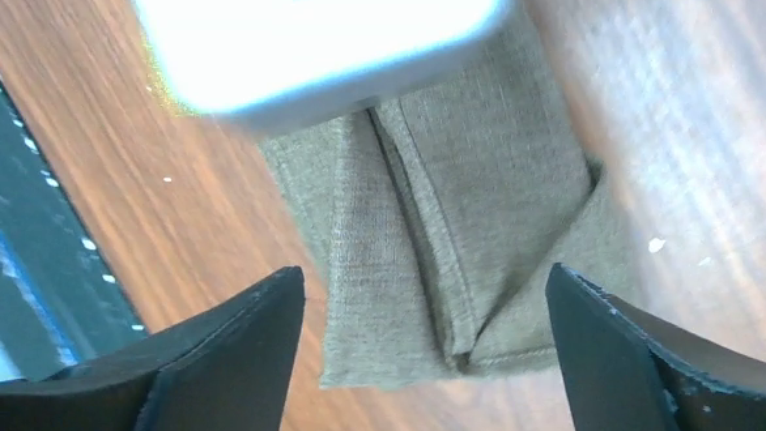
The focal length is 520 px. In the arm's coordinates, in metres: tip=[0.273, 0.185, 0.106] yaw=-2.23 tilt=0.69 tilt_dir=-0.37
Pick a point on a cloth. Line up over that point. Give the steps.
Cloth: pixel (439, 200)
Where the gripper would land: (471, 212)
Offset right in the picture ≈ -0.014 m
Offset up in the picture ≈ 0.005 m
Picture right, in the arm's axes = (cos(yaw), sin(yaw)) = (cos(-2.23), sin(-2.23)) = (-0.612, -0.790)
Picture up, in the arm's axes = (-sin(yaw), cos(yaw)) = (0.790, -0.612)
Move = offset right · picture right + offset up · picture up = -0.014 · (-0.612, -0.790) + 0.005 · (0.790, -0.612) = (0.013, 0.008) m
New position = tip + move = (0.273, 0.185) + (0.013, 0.008) = (0.286, 0.193) m
Length of the move = √(0.013² + 0.008²) = 0.015 m
Lined up already (within 0.02 m)? 0.015 < 0.02, so yes
